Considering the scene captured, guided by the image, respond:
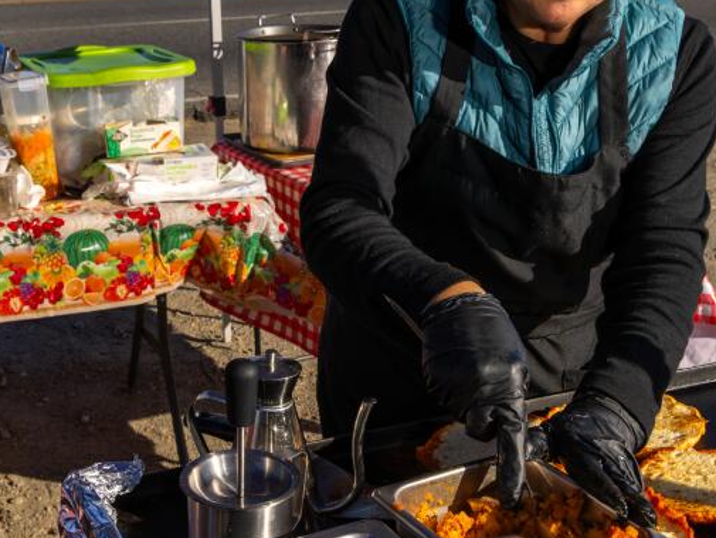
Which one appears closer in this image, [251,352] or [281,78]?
[281,78]

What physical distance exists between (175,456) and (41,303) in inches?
41.2

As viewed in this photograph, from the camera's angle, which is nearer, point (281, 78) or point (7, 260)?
point (7, 260)

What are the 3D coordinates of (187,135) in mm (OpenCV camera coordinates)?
(-1276, -996, 7423)

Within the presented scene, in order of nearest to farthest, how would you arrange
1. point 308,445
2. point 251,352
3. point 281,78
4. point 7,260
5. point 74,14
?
point 308,445
point 7,260
point 281,78
point 251,352
point 74,14

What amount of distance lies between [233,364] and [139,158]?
2124mm

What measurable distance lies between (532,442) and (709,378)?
839 mm

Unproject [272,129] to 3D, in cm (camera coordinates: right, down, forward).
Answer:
(-30, -49, 352)

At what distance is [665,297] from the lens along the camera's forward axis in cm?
172

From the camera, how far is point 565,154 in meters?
1.71

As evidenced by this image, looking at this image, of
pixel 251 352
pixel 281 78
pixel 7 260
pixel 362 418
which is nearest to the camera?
pixel 362 418

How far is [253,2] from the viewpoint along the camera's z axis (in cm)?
1473

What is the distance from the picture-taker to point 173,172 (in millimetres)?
3146

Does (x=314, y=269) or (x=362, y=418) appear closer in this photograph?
(x=362, y=418)

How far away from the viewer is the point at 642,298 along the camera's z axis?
1719 millimetres

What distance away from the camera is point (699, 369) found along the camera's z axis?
212 centimetres

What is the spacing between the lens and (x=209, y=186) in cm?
316

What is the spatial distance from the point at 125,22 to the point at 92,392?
30.4ft

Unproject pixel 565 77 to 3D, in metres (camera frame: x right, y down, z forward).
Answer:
(0.33, -0.31, 1.68)

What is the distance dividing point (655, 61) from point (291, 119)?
1.87m

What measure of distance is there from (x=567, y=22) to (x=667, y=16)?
239 mm

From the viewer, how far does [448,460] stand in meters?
1.58

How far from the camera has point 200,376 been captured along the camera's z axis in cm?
431
